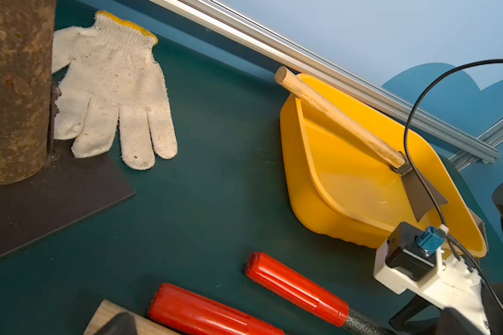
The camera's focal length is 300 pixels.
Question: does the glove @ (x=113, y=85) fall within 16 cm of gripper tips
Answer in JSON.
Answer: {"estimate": false}

